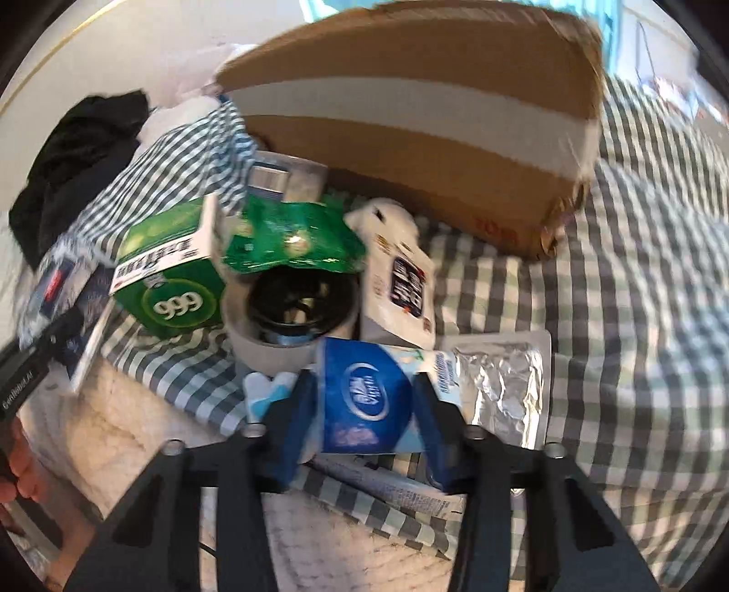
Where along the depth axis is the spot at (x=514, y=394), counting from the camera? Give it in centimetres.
12.1
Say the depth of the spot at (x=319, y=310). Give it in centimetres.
15.4
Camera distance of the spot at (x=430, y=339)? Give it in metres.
0.156
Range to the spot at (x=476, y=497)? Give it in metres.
0.051
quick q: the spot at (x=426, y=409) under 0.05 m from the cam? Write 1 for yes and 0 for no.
0
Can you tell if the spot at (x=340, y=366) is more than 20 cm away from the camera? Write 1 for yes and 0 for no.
0
